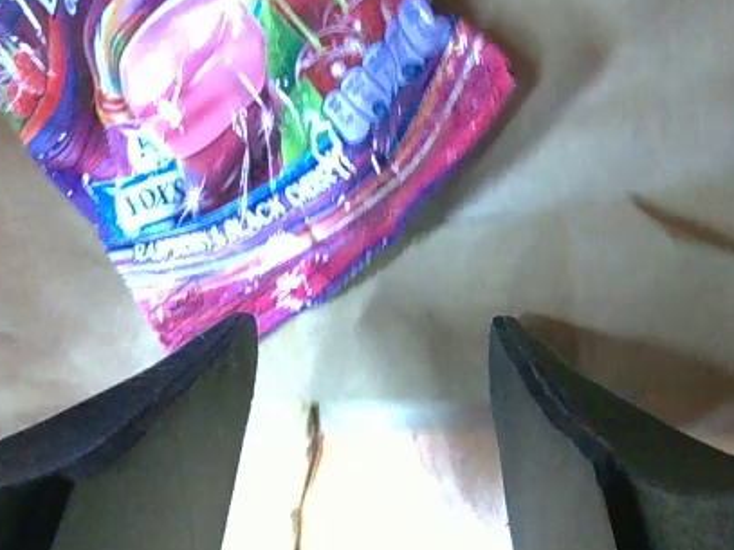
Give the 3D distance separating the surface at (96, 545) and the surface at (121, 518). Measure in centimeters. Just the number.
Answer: 0.7
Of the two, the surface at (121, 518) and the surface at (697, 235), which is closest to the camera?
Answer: surface at (121, 518)
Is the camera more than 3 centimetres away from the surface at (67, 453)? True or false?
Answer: True.
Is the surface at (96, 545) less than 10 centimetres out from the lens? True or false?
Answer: True.
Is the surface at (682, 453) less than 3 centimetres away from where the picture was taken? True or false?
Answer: False.
